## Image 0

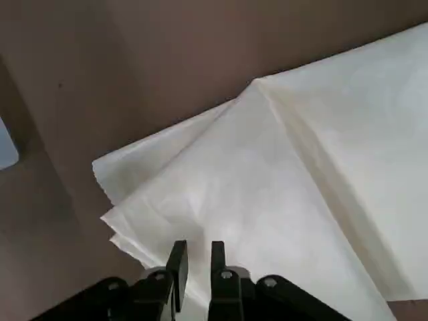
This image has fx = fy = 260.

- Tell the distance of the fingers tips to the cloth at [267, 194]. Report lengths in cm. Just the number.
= 11.4
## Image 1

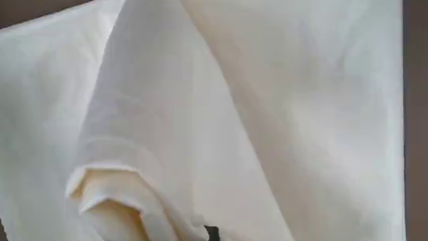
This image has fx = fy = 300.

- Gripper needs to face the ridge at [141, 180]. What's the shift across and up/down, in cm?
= 1.2 left and 4.1 up
